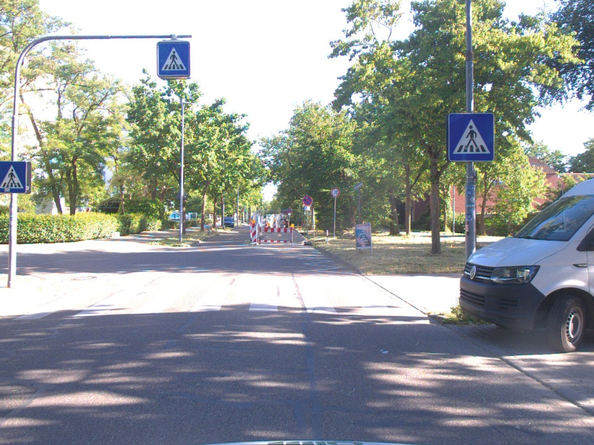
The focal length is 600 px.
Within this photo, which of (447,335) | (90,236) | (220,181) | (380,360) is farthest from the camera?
(220,181)

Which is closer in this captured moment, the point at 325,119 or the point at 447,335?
the point at 447,335

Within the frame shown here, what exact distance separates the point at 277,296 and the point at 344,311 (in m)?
1.96

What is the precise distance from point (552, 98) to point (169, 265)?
16041 millimetres

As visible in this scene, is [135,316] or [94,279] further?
[94,279]

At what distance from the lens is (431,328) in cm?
862

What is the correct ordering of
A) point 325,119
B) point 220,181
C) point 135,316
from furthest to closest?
1. point 220,181
2. point 325,119
3. point 135,316

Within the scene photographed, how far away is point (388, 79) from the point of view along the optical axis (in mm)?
17701

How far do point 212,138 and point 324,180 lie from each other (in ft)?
35.8

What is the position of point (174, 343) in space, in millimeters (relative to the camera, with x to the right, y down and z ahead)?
(-1473, 1391, 7177)

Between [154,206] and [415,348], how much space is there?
55.4 m

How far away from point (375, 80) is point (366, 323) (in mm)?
10664

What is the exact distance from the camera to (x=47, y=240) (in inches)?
1321

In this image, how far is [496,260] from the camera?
25.1ft

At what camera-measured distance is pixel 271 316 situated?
929 centimetres

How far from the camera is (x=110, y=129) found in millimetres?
50730

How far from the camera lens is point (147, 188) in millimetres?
61438

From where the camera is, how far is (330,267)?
19.2m

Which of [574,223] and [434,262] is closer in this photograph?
[574,223]

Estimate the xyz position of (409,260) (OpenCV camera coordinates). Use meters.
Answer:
(3.61, 1.16, 19.38)

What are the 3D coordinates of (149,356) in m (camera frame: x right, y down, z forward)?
(-1.64, 1.42, 6.63)

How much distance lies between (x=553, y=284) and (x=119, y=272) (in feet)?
43.2

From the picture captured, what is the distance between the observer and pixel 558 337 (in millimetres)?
7127
